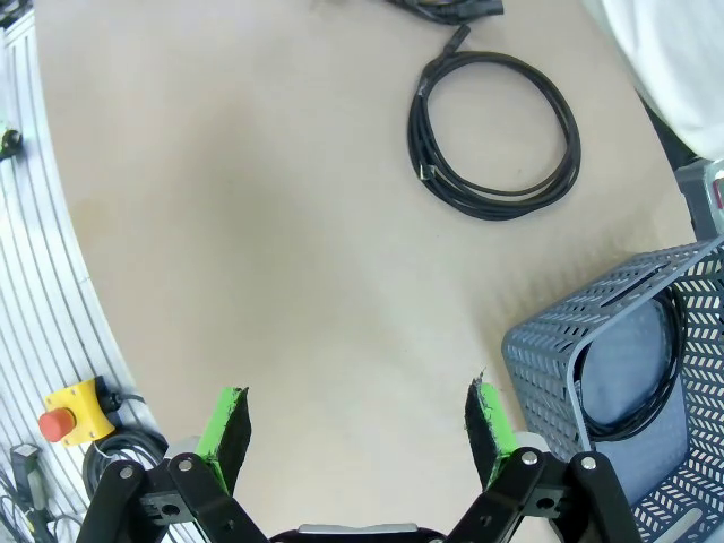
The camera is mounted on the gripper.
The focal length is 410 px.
How far into the scene is pixel (559,29), counting from the camera in cm?

~34.7 centimetres.

Tell me how far it is between pixel (535,152) and pixel (559,29). Answer in cm.

~16.1 centimetres.

Can you tell how far pixel (535,152) is from the camera in cm?

~34.4 centimetres.

